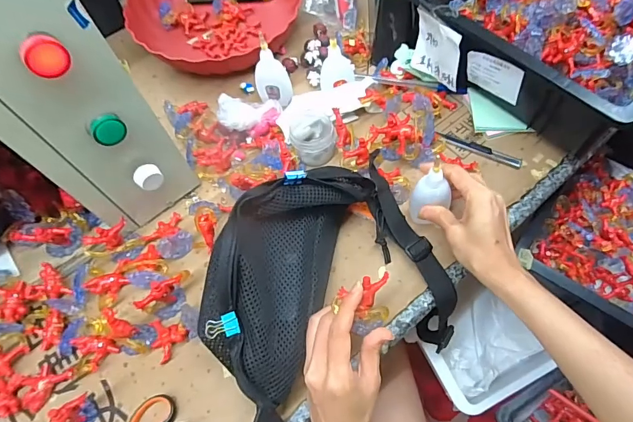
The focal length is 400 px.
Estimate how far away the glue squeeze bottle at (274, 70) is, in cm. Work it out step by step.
Opposite edges: (259, 32), (285, 108)
Actual size: about 10.2 cm
Size in pixels = sqrt((285 - 259)^2 + (108 - 32)^2) = 80 px
Distance = focal length * actual size / size in pixels = 400 * 10.2 / 80 = 51.0 cm
